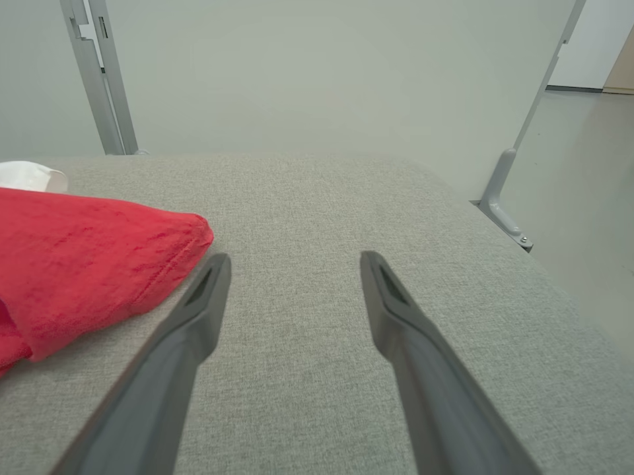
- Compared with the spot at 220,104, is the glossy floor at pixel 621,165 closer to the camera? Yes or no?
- no
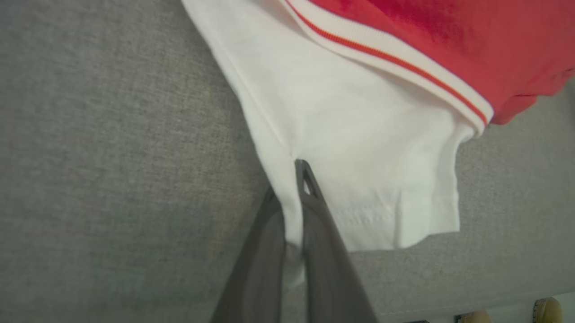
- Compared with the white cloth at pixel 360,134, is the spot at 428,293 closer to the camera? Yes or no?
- no
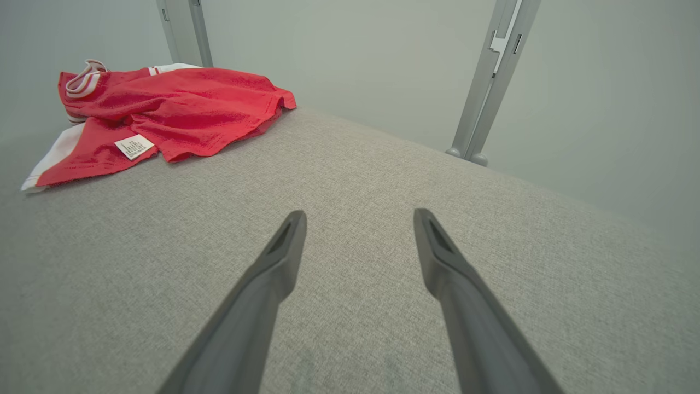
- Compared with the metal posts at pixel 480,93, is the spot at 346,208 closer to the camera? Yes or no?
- yes
